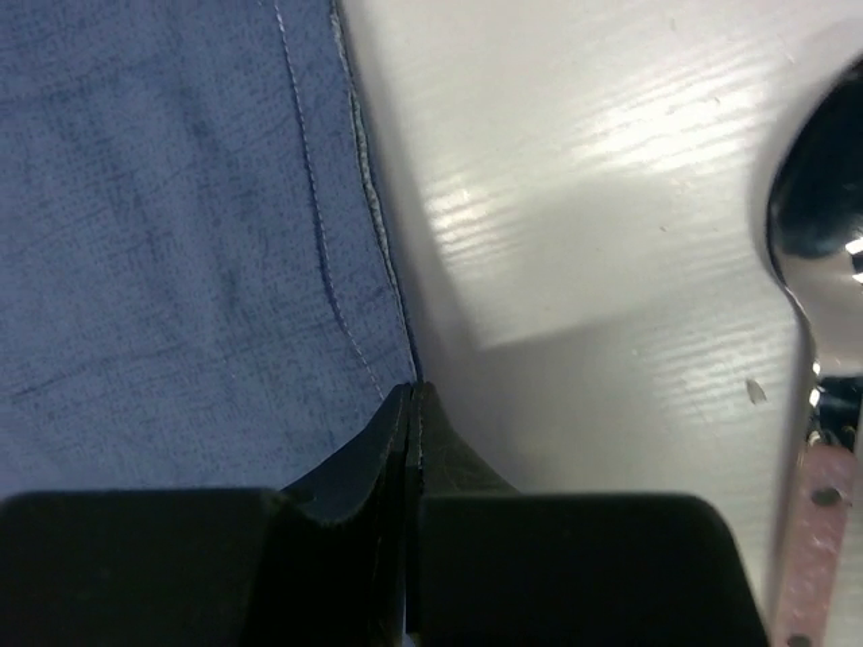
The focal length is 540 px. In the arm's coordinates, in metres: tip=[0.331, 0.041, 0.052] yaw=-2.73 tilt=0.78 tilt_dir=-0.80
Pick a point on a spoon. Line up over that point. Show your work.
Spoon: at (816, 196)
Where the gripper would land: (441, 376)
Error right in the picture ≈ 0.094 m
Error up in the picture ≈ 0.052 m
Picture right, in the arm's axes = (cos(yaw), sin(yaw)) = (cos(-2.73), sin(-2.73)) = (-0.916, -0.400)
Picture up, in the arm's axes = (-sin(yaw), cos(yaw)) = (0.400, -0.916)
Move = error right × picture right + error up × picture up = 0.094 × (-0.916, -0.400) + 0.052 × (0.400, -0.916) = (-0.065, -0.085) m
Target = tip + move = (0.331, 0.041) + (-0.065, -0.085) = (0.266, -0.044) m
Distance to move = √((-0.065)² + (-0.085)²) = 0.107 m
Lined up before moving (within 0.02 m)? 0.107 ≥ 0.02, so no
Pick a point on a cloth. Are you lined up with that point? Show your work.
Cloth: at (202, 324)
Where the gripper would land: (441, 376)
Error right in the picture ≈ -0.083 m
Error up in the picture ≈ 0.014 m
Picture right, in the arm's axes = (cos(yaw), sin(yaw)) = (cos(-2.73), sin(-2.73)) = (-0.916, -0.400)
Picture up, in the arm's axes = (-sin(yaw), cos(yaw)) = (0.400, -0.916)
Move = error right × picture right + error up × picture up = -0.083 × (-0.916, -0.400) + 0.014 × (0.400, -0.916) = (0.082, 0.020) m
Target = tip + move = (0.331, 0.041) + (0.082, 0.020) = (0.413, 0.061) m
Distance to move = √(0.082² + 0.020²) = 0.084 m
Lined up (within 0.02 m)? 0.084 ≥ 0.02, so no
